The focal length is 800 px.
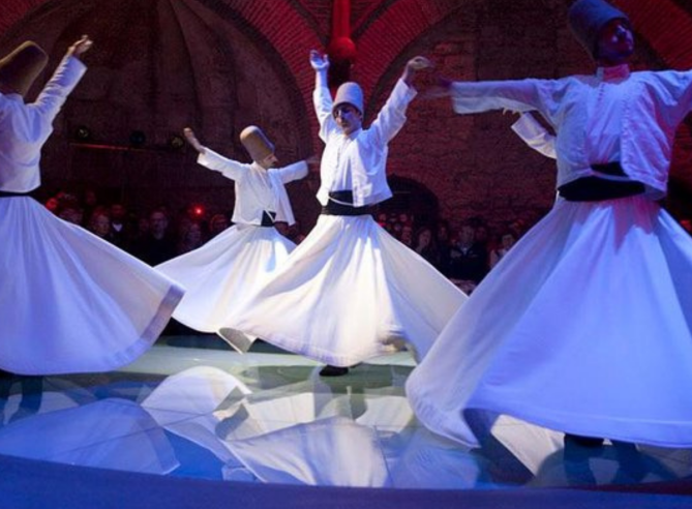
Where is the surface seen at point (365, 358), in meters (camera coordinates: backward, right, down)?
(-5.09, 0.13, 0.66)

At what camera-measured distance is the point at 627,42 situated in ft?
12.2

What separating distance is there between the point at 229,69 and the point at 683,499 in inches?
426

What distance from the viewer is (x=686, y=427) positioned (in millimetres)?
2848

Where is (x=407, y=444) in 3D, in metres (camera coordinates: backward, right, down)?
(-3.64, 0.28, 0.87)

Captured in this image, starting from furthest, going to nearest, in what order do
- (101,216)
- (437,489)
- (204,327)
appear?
(101,216) → (204,327) → (437,489)

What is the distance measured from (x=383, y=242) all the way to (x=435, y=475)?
9.13 feet

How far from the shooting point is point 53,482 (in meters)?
2.77

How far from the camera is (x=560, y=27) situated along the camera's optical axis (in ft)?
38.7

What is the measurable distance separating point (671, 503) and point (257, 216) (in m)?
5.66

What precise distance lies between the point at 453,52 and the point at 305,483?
9841 mm

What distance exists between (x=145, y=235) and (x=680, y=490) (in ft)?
26.4

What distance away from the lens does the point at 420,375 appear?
12.4ft

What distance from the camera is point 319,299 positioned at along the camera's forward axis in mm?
5391

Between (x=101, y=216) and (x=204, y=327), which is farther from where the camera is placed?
(x=101, y=216)

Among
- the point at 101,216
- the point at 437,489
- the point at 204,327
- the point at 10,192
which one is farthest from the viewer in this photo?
the point at 101,216

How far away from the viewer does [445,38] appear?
1170cm

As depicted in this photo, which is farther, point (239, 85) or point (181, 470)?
point (239, 85)

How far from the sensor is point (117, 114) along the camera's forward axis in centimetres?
1270

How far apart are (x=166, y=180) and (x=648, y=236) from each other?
10.3 metres

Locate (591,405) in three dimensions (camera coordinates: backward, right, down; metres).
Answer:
(-2.97, 0.92, 0.56)

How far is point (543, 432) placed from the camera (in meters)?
3.96

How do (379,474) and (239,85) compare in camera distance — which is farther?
(239,85)
